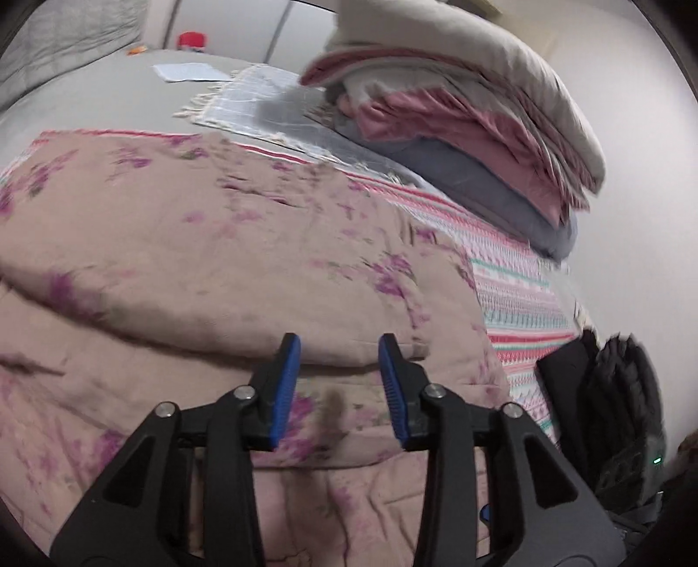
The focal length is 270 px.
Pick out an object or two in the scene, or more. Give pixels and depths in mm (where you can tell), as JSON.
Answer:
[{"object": "black bag", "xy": [620, 392]}, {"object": "sleeve", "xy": [218, 261], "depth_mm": 159}, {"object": "fringed pale cloth", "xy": [262, 104], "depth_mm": 523}]

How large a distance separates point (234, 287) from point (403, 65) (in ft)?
1.707

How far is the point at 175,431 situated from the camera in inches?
2.26

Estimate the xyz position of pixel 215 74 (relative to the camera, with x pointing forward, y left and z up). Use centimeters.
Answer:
(60.5, 39.7, 64.0)

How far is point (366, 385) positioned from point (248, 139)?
41.8 cm

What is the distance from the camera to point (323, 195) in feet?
1.049

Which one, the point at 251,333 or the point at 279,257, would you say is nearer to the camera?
the point at 251,333

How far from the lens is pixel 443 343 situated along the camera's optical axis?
7.80 inches

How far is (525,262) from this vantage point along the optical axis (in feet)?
1.984

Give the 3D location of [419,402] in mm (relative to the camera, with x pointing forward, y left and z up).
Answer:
(75, -25, -40)

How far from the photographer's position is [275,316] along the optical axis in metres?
0.143

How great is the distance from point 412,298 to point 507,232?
26.13 inches

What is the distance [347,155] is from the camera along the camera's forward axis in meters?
0.495

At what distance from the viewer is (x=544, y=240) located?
2.237 feet

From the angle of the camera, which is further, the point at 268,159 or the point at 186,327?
the point at 268,159

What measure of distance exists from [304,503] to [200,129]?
500 mm

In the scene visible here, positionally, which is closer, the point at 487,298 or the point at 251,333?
the point at 251,333

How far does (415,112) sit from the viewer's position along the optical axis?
16.89 inches
